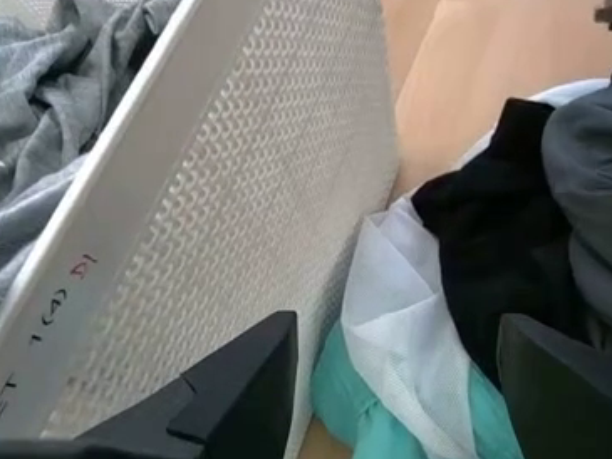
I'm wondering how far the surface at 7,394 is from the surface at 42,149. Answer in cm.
About 17.5 centimeters.
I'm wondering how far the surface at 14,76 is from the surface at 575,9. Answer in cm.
About 34.9 centimeters.
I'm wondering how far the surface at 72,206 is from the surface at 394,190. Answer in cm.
About 25.8 centimeters.
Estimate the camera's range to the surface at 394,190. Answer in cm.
That's 34.2 centimeters.
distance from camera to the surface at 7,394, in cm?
10.1 centimeters or so.
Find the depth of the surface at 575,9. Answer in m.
The depth is 0.367 meters.
